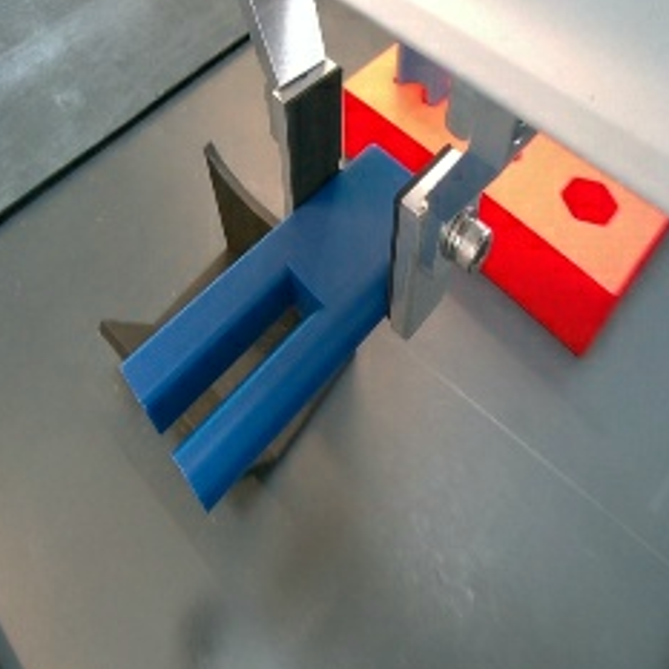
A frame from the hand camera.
what is distance of the spot at pixel x=90, y=541 to the camera
(in mm)
Approximately 252 millimeters.
Tell me the distance from the viewpoint to the spot at pixel x=84, y=667. (in mm)
Approximately 224 millimeters.
From the camera's point of view, is the spot at pixel x=96, y=101 more than 940 millimeters away?
No.
Please report the distance between the lens and the spot at pixel x=440, y=455. (in mm)
Approximately 267 millimeters.
What is the Euclidean distance between the spot at pixel x=440, y=455 and the spot at pixel x=96, y=101 (mm)?
Approximately 377 millimeters.
What is the depth value of the spot at pixel x=182, y=99 (mm)?
Approximately 443 millimeters.
Is the spot at pixel x=147, y=99 nearer than 190 millimeters to the camera or not?
No.
Looking at this photo, what's the depth of the spot at pixel x=604, y=653 (mm)?
Approximately 217 millimeters.
